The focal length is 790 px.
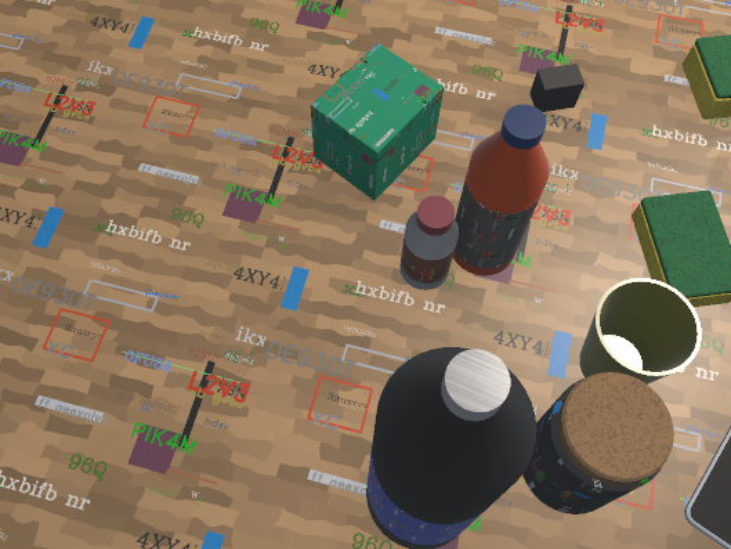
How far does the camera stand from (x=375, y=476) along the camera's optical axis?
0.502m

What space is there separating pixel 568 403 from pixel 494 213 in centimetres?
16.4

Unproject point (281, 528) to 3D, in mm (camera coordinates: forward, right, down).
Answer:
(630, -68, 204)

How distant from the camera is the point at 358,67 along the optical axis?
72.2cm

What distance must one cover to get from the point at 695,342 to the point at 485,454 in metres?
0.291

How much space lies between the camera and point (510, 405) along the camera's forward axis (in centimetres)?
39.5

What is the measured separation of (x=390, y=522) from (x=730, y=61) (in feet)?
1.846

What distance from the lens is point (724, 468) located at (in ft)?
2.134

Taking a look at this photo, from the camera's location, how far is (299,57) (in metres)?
0.829

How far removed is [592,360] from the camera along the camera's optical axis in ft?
2.123

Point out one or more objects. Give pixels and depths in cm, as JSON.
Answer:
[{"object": "box", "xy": [376, 121], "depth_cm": 69.7}, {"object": "bottle", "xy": [429, 244], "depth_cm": 64.8}, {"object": "sponge", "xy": [688, 246], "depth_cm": 70.8}]

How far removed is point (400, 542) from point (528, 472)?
11.6 cm

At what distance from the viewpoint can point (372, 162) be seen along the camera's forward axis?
27.64 inches

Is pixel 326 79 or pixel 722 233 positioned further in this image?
pixel 326 79

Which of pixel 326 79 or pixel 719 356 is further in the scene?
pixel 326 79

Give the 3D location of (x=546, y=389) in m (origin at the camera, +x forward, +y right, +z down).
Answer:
(0.684, 0.156, 0.099)

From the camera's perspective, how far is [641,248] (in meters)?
0.740
